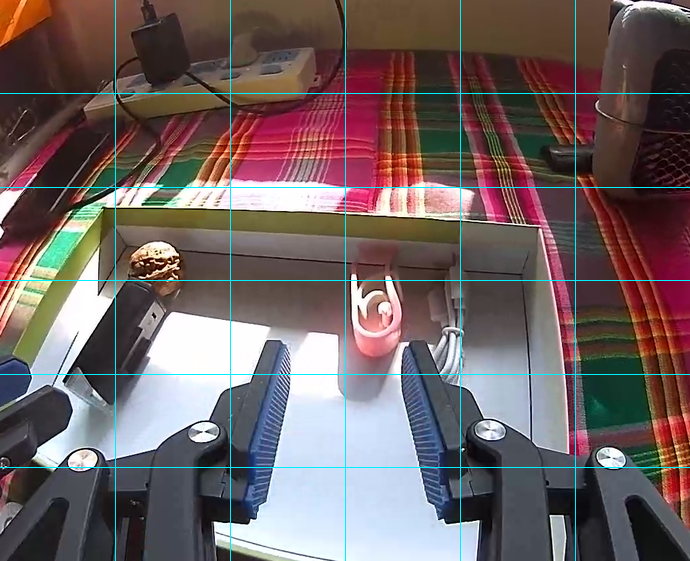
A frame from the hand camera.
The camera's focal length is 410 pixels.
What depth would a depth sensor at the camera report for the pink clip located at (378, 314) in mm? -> 177
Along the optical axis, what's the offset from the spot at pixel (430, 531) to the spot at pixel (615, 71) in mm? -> 44
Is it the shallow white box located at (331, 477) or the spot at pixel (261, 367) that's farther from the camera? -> shallow white box located at (331, 477)
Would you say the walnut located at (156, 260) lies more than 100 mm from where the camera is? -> Yes.
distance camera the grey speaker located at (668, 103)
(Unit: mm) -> 162
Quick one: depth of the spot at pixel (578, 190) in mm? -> 240
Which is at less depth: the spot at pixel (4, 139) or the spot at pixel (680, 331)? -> spot at pixel (680, 331)
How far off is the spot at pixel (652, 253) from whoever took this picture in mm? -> 200
